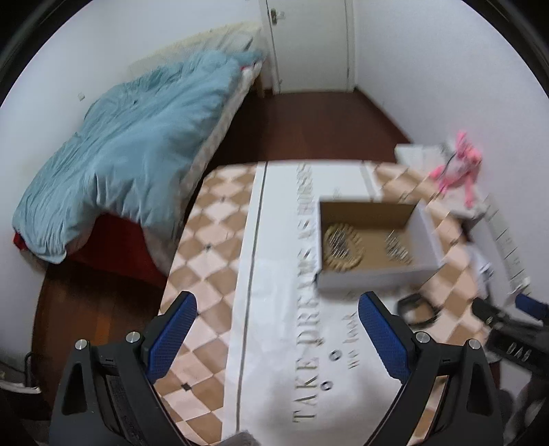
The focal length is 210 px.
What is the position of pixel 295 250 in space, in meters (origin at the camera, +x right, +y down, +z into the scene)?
(0.032, 0.028, 0.339)

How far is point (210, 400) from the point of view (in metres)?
0.213

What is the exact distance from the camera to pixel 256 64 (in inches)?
54.10

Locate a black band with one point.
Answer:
[416, 308]

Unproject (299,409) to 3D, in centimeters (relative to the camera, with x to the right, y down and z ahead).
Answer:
(3.0, 22.6, 20.0)

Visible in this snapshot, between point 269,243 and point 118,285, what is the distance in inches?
37.31

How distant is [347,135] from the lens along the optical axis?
133.4cm

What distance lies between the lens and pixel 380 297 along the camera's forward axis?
0.899 ft

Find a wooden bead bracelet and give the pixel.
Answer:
(342, 245)

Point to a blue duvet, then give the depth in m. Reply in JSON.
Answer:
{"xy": [130, 154], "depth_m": 0.354}

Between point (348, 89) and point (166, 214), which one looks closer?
point (166, 214)

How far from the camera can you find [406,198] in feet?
1.228

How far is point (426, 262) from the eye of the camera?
0.260m

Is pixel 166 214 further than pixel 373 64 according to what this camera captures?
No

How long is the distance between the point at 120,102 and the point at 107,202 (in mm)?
1634

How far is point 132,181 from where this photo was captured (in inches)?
13.54

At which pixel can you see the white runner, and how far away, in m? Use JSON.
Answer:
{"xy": [274, 274], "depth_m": 0.318}

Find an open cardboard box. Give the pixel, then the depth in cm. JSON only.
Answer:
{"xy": [425, 236], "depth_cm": 26.4}

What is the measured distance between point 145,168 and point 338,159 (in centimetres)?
108.2

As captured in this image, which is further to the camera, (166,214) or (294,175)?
(294,175)

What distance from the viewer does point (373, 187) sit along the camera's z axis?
40.2 centimetres

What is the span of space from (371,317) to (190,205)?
56.9 cm
